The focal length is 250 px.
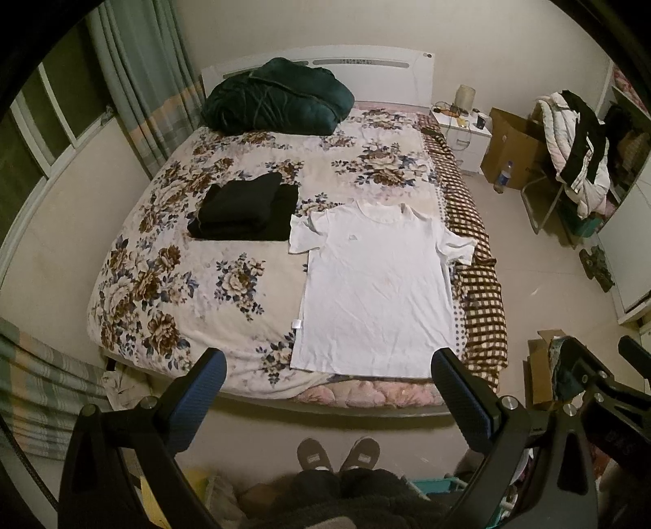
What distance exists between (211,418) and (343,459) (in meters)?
0.645

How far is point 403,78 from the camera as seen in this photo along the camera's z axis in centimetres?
122.7

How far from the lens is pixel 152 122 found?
3.615 feet

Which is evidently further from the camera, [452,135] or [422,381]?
[452,135]

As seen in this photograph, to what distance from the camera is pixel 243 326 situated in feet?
2.400

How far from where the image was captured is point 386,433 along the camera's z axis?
902 mm

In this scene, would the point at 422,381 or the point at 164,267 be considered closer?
the point at 422,381

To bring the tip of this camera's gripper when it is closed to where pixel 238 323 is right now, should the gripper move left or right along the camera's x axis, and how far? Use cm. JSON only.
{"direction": "left", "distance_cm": 25.9}

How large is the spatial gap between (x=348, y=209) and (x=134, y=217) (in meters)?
1.088

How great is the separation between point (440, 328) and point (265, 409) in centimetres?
82.3

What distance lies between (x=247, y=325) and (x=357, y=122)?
1.250 metres

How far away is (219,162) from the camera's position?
113.4 centimetres

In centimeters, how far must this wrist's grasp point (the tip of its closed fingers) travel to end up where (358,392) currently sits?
59.8

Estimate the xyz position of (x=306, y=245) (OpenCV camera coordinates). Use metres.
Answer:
(-0.049, -0.105, 0.834)

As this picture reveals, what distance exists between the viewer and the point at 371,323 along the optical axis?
0.693 m

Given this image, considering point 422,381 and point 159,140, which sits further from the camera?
point 159,140

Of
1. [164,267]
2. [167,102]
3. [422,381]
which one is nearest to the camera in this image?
[422,381]

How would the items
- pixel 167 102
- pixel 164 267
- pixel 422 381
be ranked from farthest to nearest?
pixel 167 102 → pixel 164 267 → pixel 422 381

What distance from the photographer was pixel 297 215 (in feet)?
2.968

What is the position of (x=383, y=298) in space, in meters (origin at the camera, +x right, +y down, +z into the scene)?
(0.185, 0.067, 0.721)

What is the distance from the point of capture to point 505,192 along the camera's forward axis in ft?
5.024

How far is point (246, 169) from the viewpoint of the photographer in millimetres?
1076

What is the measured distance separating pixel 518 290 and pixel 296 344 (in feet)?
4.460

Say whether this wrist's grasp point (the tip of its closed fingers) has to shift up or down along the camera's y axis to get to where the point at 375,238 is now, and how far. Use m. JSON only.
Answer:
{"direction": "up", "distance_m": 0.162}

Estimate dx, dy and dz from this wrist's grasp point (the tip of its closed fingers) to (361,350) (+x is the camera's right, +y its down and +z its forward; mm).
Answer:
(112, 173, 533)

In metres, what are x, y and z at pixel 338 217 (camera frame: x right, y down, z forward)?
(0.062, -0.212, 0.879)

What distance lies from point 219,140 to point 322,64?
86.0cm
